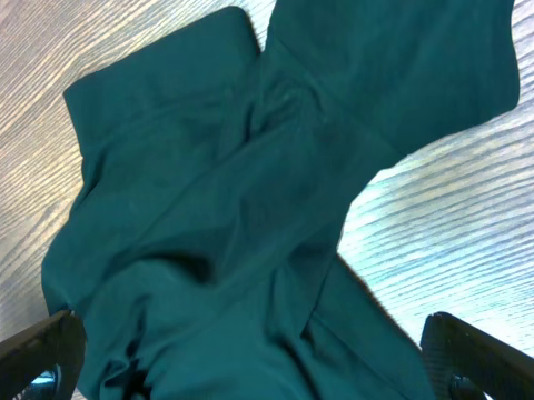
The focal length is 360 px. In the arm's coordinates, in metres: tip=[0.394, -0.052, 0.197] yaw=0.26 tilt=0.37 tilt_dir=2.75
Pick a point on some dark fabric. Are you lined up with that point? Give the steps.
Dark fabric: pixel (239, 138)
Going straight down, the gripper lands at: (330, 193)
Offset right in the image: about -0.076 m
Offset up in the image: about 0.042 m
Image right, in the arm's axes = (cos(yaw), sin(yaw)) = (cos(0.26), sin(0.26)) = (0.966, 0.257)
Image up, in the arm's axes = (-sin(yaw), cos(yaw)) = (-0.257, 0.966)
Move = offset right * image right + offset up * image up = -0.076 * (0.966, 0.257) + 0.042 * (-0.257, 0.966) = (-0.084, 0.021) m
New position = tip + move = (0.394, -0.052) + (-0.084, 0.021) = (0.310, -0.031) m
Distance to move = sqrt((-0.084)^2 + 0.021^2) = 0.087 m
Lined up (within 0.02 m)? 0.087 >= 0.02, so no
